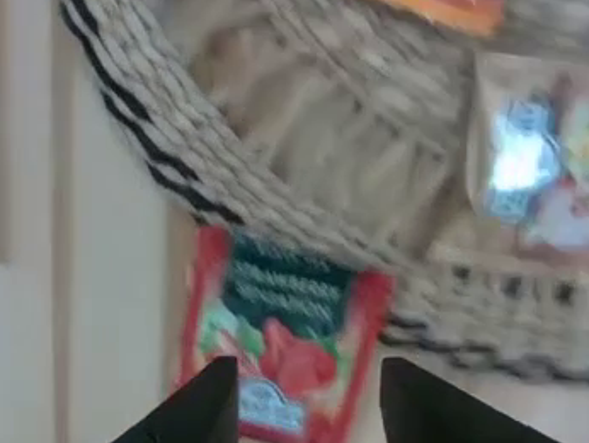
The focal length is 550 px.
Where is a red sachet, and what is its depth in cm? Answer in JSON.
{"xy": [286, 310], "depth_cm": 18.5}
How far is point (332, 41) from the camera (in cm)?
16.5
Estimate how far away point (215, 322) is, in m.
0.194
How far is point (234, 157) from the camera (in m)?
0.178
